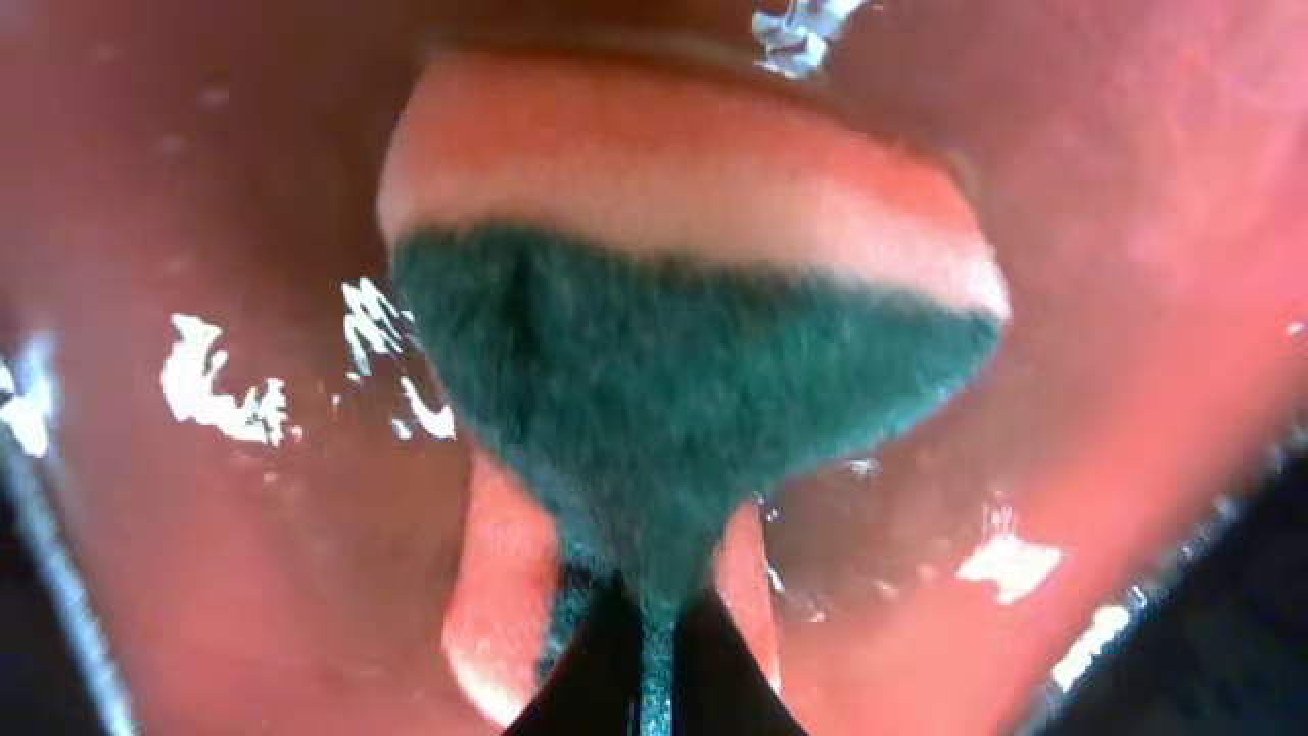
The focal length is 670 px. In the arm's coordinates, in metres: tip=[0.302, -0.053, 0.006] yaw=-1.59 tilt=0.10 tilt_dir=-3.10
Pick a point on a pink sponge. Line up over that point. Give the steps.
Pink sponge: pixel (675, 369)
Spot straight below the gripper: (650, 551)
Error right in the picture ≈ 0.002 m
Error up in the picture ≈ 0.043 m
Picture right, in the arm's axes = (cos(yaw), sin(yaw)) = (cos(-1.59), sin(-1.59)) = (-0.019, -1.000)
Picture up, in the arm's axes = (-sin(yaw), cos(yaw)) = (1.000, -0.019)
Move = error right × picture right + error up × picture up = 0.002 × (-0.019, -1.000) + 0.043 × (1.000, -0.019) = (0.043, -0.003) m
New position = tip + move = (0.302, -0.053) + (0.043, -0.003) = (0.345, -0.056) m
Length of the move = √(0.043² + (-0.003)²) = 0.043 m
Lined up before the move (within 0.02 m)? 0.043 ≥ 0.02, so no
